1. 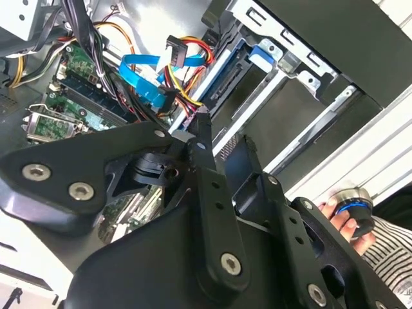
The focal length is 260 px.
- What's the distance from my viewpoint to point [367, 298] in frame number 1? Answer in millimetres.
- Maybe 76 mm.
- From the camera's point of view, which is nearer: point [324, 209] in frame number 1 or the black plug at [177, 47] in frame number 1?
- Pretty sure it's the black plug at [177, 47] in frame number 1.
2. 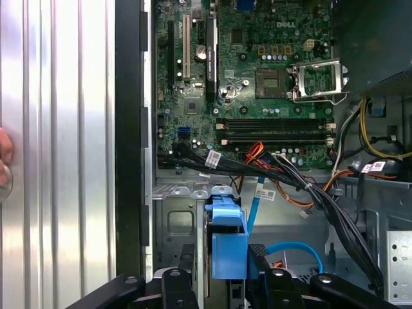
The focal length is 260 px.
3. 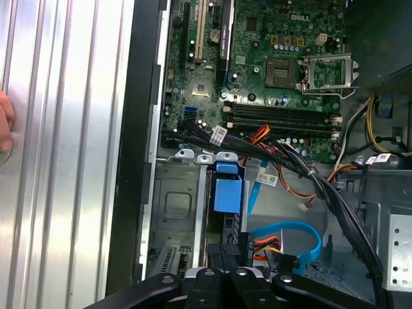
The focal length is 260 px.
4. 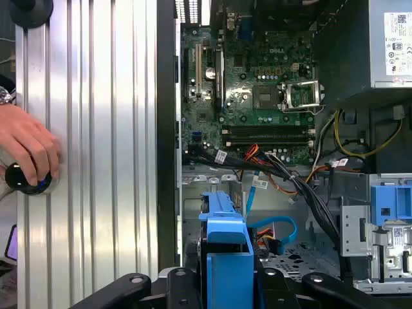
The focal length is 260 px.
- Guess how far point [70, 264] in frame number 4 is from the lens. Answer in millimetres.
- Somewhere near 457 mm.
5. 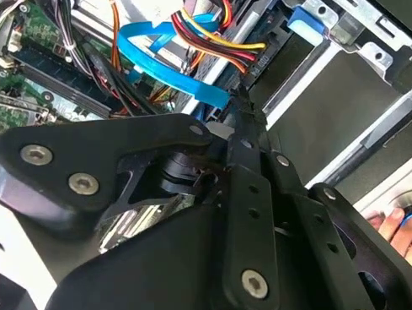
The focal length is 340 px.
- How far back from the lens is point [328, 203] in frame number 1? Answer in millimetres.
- Roughly 433 mm from the viewpoint.
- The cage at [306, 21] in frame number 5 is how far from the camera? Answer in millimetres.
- Estimated at 141 mm.
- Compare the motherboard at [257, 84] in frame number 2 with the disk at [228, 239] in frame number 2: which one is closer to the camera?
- The disk, it seems.
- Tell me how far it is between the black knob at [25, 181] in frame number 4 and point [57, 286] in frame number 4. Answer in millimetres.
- Close to 200 mm.
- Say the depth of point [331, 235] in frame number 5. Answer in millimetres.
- Point [331, 235] in frame number 5 sits about 88 mm away.
